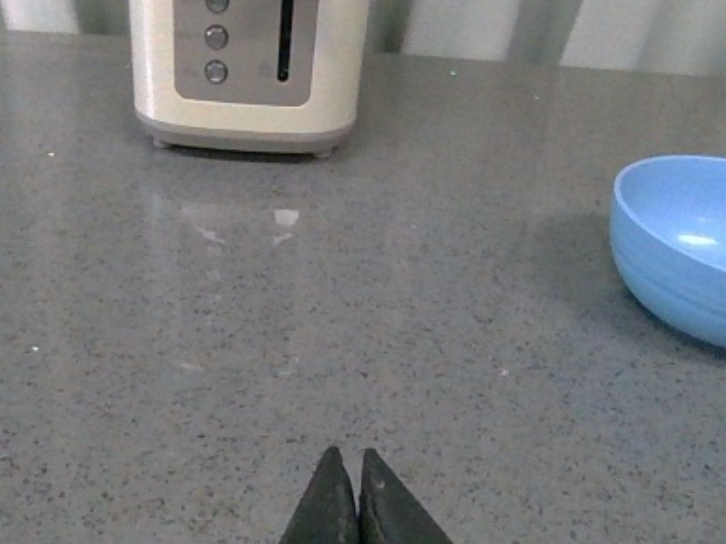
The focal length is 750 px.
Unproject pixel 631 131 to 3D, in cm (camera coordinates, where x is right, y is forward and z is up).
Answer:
(21.3, 63.8, 11.2)

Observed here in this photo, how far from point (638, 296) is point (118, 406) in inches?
9.82

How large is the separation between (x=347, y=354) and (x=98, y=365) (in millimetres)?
110

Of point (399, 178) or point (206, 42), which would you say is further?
point (399, 178)

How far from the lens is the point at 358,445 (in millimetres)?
291

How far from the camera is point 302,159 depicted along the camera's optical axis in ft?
1.70

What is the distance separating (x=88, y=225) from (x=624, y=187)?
28.8 centimetres

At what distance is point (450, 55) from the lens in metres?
0.77

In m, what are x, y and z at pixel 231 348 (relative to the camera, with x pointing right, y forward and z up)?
(-0.060, 0.332, -0.035)

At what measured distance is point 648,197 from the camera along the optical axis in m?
0.42

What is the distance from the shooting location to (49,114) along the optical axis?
0.55m

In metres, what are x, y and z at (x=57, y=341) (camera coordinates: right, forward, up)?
(-0.137, 0.320, -0.031)

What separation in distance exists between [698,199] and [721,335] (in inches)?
4.33

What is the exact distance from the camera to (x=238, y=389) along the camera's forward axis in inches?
12.17

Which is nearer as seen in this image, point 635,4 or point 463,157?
point 463,157

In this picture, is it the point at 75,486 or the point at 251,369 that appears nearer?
the point at 75,486

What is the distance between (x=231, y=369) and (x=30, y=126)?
314 millimetres

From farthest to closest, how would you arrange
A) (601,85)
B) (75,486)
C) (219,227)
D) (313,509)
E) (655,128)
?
(601,85), (655,128), (219,227), (75,486), (313,509)

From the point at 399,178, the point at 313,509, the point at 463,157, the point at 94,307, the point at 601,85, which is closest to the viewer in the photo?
the point at 313,509

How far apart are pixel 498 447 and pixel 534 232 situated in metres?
0.19

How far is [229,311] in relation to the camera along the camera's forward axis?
356 mm

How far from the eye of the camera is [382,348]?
0.35 metres

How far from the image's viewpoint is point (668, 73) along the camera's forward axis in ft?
2.60
